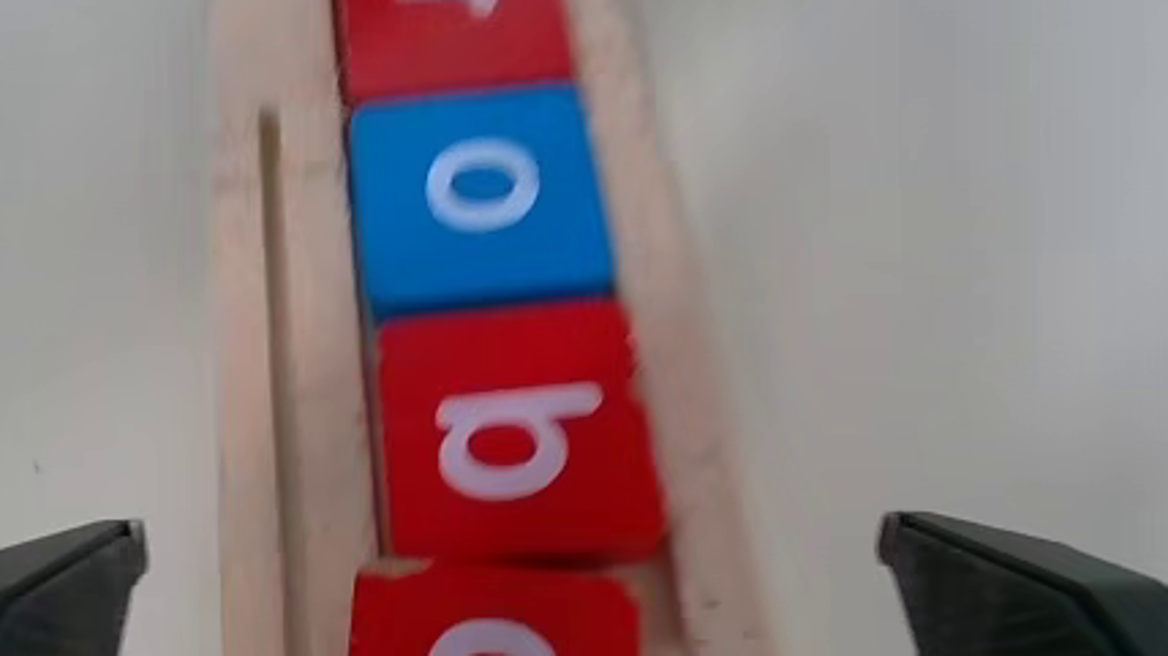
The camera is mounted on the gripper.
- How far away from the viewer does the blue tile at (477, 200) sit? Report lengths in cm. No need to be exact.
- About 14 centimetres
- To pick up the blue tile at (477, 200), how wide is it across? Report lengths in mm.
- About 31 millimetres
